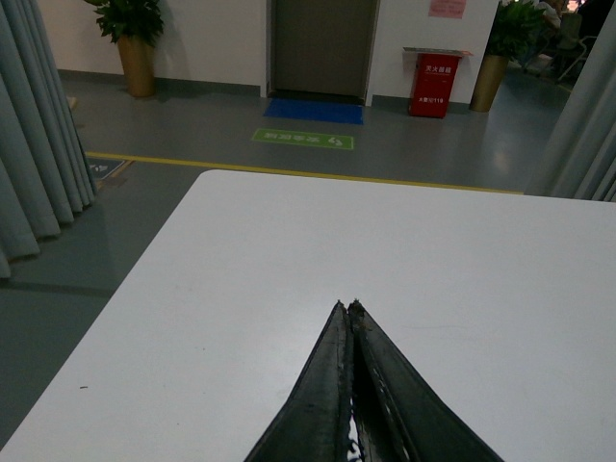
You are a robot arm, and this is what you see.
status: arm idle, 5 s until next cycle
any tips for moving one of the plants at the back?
Keep it upright, support the pot
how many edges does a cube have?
A cube has 12 edges.
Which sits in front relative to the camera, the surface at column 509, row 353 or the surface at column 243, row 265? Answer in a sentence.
Comparing the surface at column 509, row 353 and the surface at column 243, row 265, the smaller distance from the camera belongs to the surface at column 509, row 353.
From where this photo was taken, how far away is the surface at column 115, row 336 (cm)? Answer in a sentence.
In camera coordinates, the surface at column 115, row 336 has a depth of 36.8 cm.
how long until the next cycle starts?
The next cycle starts in 5 s.
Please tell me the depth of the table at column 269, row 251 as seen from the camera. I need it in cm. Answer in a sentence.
The range from the camera to the table at column 269, row 251 is 50.7 cm.
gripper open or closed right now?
It looks closed, with the dark fingers meeting at the middle.
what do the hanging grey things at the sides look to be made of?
Fabric, like curtains
